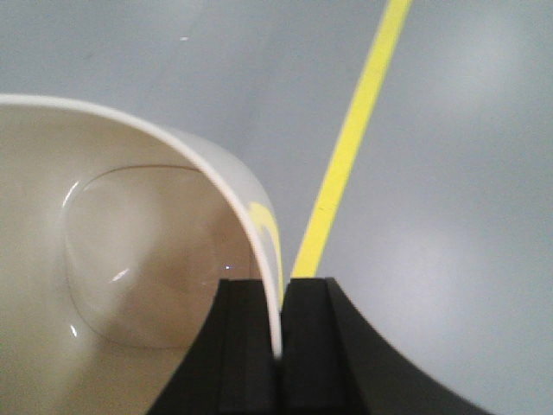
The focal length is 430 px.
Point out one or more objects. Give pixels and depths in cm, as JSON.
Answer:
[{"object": "white bin", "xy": [130, 260], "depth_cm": 20.7}, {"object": "grey floor", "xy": [449, 173], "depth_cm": 124.2}]

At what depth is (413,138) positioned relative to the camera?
1.263m

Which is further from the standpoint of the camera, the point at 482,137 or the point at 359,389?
the point at 482,137

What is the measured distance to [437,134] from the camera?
49.80 inches

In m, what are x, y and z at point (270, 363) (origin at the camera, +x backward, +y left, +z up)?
(-0.084, 0.001, -0.033)

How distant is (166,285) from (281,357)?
134mm

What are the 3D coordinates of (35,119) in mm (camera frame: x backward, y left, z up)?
(-137, 76, 23)

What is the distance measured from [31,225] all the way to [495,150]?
4.237 ft

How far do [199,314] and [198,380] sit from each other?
0.424ft

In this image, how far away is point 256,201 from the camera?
128 mm

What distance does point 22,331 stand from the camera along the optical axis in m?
0.185

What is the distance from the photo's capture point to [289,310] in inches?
3.85

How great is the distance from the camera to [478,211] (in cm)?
120.0

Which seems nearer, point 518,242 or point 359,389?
point 359,389

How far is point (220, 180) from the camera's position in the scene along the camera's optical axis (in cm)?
10.3

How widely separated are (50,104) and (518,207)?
4.186ft

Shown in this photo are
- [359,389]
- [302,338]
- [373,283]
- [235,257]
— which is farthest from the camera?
[373,283]

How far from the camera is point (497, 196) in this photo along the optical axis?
1205 mm
